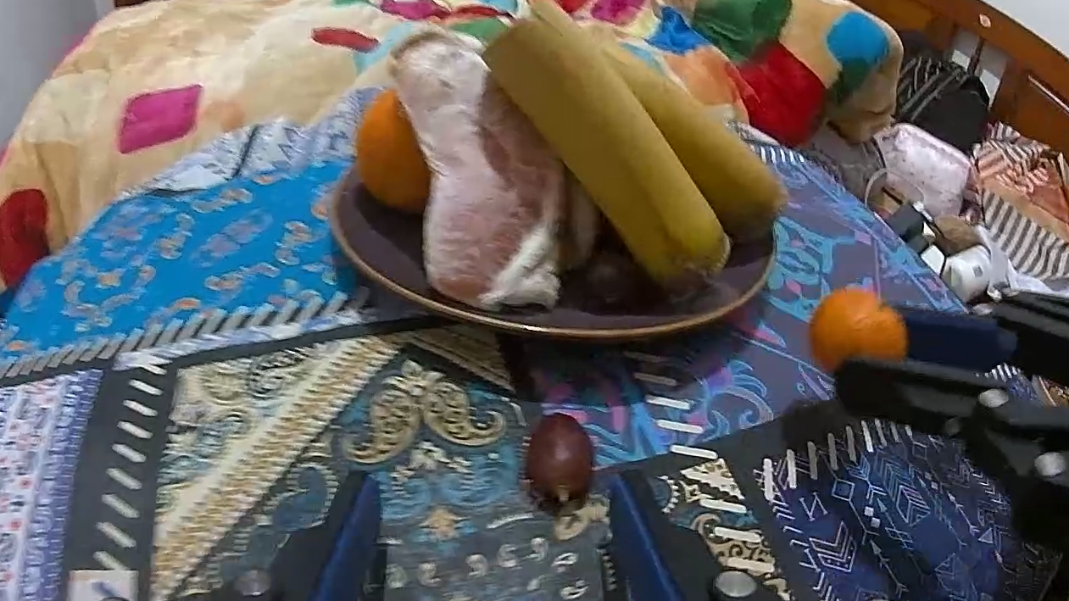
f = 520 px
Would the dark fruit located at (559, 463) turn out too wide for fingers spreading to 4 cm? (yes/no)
No.
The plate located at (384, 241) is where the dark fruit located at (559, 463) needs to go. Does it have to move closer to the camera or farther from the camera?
farther
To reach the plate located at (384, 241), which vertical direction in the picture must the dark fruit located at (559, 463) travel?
up
